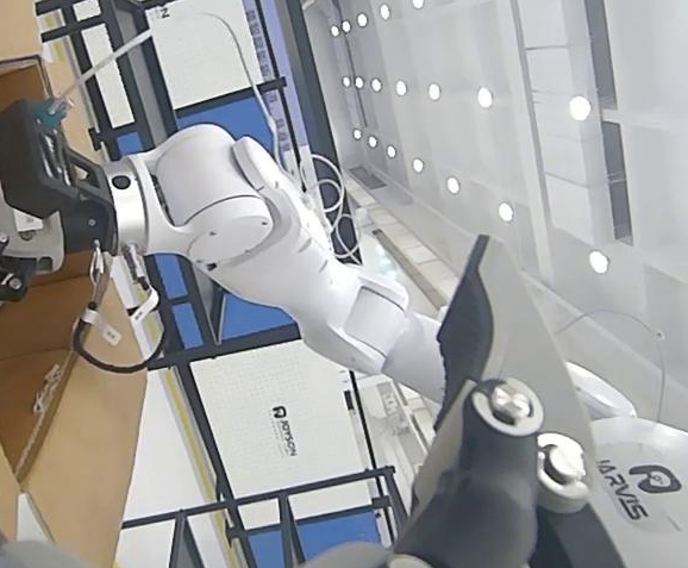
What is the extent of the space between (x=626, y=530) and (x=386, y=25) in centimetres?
651.0

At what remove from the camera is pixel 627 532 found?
1.581 ft

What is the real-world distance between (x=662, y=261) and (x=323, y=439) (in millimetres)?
2945

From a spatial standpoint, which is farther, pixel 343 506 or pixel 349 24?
pixel 349 24

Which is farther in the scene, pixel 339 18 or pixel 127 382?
pixel 339 18

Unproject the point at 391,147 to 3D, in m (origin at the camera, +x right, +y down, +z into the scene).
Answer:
(0.545, -1.579, 6.782)

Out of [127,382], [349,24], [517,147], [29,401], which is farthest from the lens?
[349,24]

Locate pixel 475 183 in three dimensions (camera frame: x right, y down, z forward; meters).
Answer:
(1.339, -1.044, 6.301)

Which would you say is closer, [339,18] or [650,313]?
[650,313]

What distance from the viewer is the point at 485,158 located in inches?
238.01

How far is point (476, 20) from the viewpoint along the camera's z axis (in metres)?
5.477

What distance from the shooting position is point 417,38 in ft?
20.471

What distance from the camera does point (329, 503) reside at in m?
4.131

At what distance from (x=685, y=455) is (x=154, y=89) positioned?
41.78 inches

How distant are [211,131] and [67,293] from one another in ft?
0.740

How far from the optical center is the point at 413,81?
21.229 ft

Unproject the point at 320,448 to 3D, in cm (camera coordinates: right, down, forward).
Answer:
(-15.7, 105.0, 385.5)

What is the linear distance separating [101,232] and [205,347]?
34.31 inches

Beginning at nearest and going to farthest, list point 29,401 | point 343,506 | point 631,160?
point 29,401, point 343,506, point 631,160

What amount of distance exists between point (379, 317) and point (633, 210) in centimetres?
486.1

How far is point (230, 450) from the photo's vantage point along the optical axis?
377.3 cm

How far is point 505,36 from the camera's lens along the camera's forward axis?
5074mm

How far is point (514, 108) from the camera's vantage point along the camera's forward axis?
5315 millimetres
